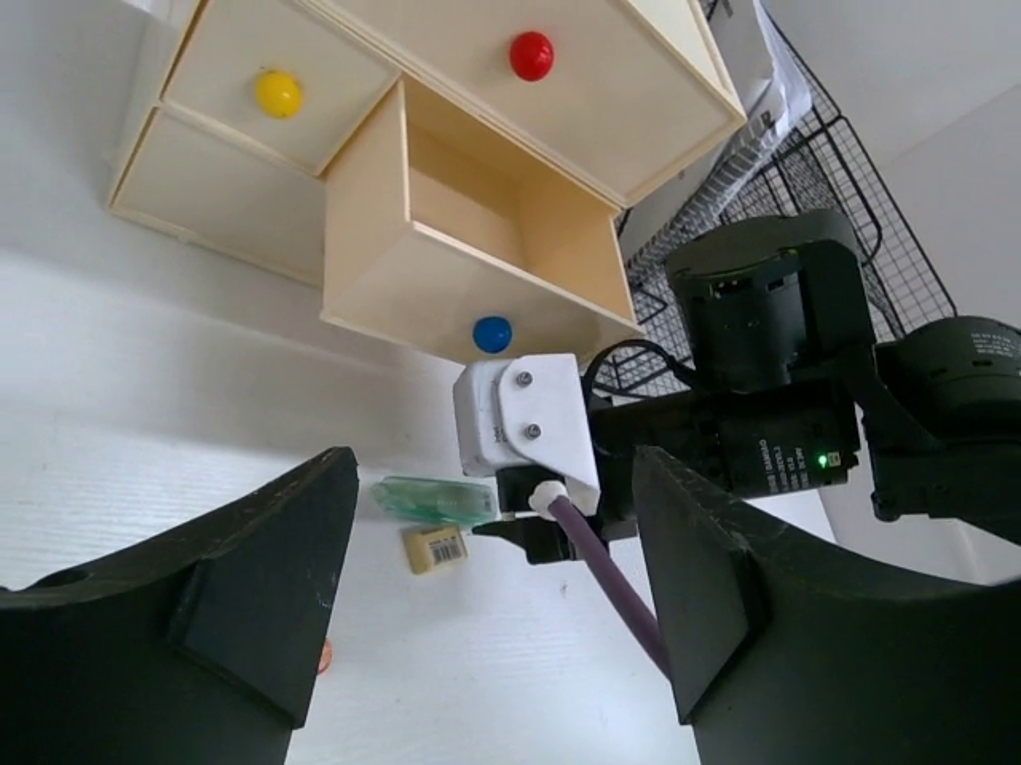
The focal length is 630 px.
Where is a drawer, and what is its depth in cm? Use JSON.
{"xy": [431, 182], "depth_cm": 35.5}
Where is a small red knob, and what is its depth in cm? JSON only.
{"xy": [530, 48], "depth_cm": 25.9}
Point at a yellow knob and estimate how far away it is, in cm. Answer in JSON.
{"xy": [278, 91], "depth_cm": 26.2}
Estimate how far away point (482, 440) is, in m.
0.218
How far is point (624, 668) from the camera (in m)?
0.442
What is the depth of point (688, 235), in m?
0.486
